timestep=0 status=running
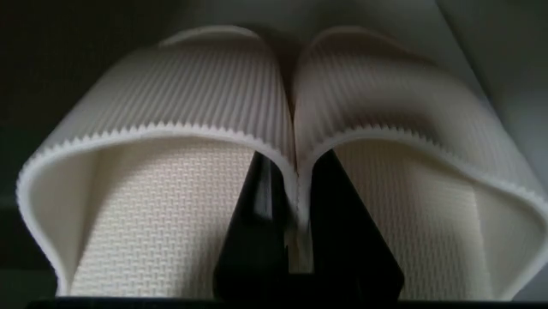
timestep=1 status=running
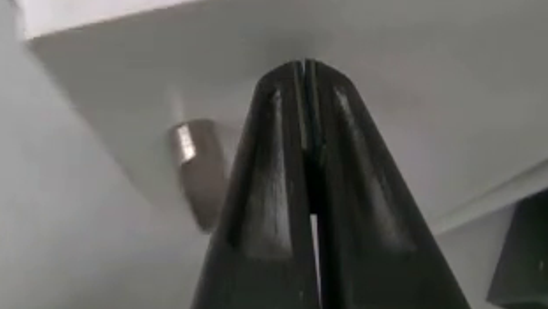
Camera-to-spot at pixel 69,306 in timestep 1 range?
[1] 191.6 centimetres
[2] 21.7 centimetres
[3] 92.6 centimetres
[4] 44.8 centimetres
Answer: [3]
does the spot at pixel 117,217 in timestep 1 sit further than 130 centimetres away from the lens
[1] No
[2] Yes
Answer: [1]
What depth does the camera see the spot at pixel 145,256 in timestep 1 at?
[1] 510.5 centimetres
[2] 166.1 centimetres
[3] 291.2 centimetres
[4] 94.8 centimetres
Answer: [4]
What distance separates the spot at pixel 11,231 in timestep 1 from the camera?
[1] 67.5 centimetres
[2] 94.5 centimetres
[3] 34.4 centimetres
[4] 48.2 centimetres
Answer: [2]
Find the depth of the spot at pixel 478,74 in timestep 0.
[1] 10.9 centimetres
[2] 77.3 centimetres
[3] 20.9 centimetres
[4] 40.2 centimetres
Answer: [3]
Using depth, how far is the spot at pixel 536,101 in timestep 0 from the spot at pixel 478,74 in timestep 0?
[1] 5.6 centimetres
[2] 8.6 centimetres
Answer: [1]
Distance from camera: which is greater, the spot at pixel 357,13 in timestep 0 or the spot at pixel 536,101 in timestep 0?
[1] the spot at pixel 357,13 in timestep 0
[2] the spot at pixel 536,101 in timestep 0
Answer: [1]
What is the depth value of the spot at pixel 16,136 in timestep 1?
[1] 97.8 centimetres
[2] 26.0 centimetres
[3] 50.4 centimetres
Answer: [1]
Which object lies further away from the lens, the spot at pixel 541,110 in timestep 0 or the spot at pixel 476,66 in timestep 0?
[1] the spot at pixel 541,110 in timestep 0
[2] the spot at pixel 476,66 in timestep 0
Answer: [2]
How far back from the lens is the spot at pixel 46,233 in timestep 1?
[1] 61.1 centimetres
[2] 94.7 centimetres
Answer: [2]
